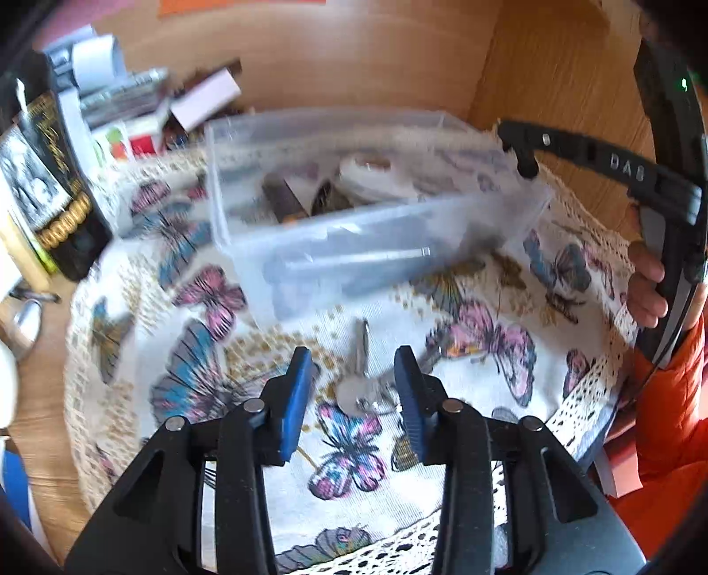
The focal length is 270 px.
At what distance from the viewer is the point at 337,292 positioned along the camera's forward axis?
6.17 inches

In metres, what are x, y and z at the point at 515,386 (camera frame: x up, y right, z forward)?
(-0.066, 0.105, 0.146)

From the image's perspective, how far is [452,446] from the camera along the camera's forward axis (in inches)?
2.40

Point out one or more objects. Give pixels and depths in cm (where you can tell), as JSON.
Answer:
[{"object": "clear plastic box", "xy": [354, 221]}, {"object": "butterfly cloth", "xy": [186, 336], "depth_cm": 13.7}]

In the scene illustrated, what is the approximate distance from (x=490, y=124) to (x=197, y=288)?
51.9 cm

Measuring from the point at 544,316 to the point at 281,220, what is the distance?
22.6 centimetres

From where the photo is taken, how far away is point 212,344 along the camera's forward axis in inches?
5.43

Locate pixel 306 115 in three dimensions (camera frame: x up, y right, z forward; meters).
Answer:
(0.149, -0.042, 0.202)

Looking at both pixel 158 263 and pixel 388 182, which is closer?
pixel 158 263

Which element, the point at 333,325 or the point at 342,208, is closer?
the point at 333,325

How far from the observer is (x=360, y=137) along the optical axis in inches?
12.18

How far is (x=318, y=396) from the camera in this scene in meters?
0.132

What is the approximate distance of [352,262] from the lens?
138 mm

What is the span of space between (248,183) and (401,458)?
0.255m

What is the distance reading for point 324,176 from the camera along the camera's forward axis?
0.258 meters

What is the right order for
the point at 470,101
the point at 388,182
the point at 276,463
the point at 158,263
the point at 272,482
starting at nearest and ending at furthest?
1. the point at 276,463
2. the point at 272,482
3. the point at 158,263
4. the point at 388,182
5. the point at 470,101

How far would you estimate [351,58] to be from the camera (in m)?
0.280

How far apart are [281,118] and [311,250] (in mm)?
158
